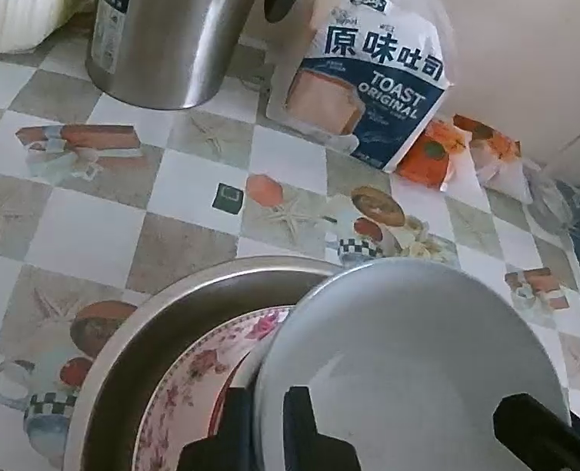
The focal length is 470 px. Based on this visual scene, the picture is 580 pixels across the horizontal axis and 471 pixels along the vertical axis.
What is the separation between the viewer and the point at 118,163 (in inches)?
12.69

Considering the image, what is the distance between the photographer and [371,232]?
1.251ft

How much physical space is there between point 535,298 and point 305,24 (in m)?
0.336

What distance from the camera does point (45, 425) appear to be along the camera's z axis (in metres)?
0.209

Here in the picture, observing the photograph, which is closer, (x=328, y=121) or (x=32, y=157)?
(x=32, y=157)

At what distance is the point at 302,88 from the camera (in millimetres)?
376

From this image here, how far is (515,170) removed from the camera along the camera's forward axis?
1.599ft

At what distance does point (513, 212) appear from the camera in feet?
1.644

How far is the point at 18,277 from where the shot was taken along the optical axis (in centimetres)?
24.7

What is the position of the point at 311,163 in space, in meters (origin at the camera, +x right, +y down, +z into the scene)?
(0.018, -0.062, 0.399)

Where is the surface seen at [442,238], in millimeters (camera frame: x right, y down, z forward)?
(139, 1, 416)

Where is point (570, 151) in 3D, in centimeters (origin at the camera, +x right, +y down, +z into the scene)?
(32.9, -10.5, 47.9)

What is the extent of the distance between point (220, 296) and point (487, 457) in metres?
0.142

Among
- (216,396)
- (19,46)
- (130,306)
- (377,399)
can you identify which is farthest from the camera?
(19,46)

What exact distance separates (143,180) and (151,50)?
0.104 meters

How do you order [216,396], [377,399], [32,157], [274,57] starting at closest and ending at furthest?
1. [377,399]
2. [216,396]
3. [32,157]
4. [274,57]

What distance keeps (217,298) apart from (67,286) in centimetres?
10.2

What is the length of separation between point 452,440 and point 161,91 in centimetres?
32.5

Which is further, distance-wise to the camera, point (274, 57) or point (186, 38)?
point (274, 57)

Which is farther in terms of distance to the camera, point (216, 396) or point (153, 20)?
point (153, 20)

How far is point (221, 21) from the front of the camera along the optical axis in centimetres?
33.3

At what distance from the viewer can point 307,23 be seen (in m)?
0.339

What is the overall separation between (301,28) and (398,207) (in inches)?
6.93
